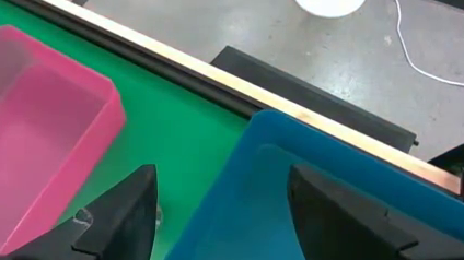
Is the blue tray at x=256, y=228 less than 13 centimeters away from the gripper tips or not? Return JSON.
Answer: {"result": false}
